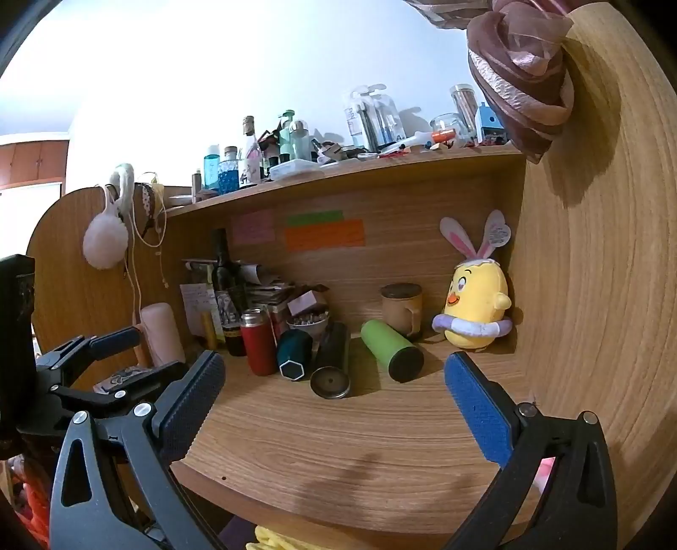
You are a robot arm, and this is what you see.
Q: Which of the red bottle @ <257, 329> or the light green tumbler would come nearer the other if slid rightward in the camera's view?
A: the red bottle
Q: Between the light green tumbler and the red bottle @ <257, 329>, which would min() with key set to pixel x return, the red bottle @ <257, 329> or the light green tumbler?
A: the red bottle
